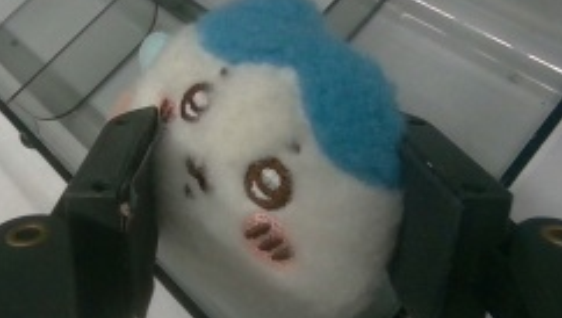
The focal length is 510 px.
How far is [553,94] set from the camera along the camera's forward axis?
0.499ft

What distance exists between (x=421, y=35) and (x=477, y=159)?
4.3cm

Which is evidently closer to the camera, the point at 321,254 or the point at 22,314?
the point at 22,314

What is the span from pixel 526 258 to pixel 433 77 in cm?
9.8

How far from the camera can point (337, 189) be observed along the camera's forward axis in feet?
0.281

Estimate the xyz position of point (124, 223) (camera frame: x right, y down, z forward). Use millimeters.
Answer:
(-22, 9, 71)

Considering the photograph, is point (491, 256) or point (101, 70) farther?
point (101, 70)

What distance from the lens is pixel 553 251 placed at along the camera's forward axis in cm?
7.0

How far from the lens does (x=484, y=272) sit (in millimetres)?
78

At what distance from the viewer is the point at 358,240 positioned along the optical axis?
88 mm

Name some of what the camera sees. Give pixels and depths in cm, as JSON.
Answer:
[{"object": "plush toy", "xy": [279, 163], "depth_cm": 8.5}]

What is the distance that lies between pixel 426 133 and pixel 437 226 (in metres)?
0.019

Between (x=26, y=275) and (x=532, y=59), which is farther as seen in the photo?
(x=532, y=59)

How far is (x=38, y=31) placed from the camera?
185 millimetres

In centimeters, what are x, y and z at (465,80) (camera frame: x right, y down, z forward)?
(5.4, -2.4, 15.7)

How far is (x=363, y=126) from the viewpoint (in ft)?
0.287

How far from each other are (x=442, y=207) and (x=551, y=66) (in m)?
0.102

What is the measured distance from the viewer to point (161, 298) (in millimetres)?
143
